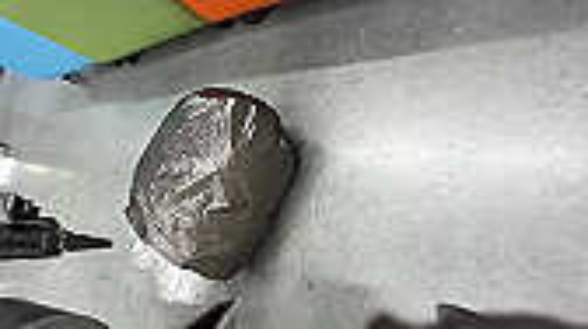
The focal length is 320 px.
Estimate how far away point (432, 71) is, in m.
0.545
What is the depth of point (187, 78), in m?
0.981
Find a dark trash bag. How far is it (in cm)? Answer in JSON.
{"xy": [215, 169], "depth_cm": 52.3}
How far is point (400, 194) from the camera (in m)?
0.524
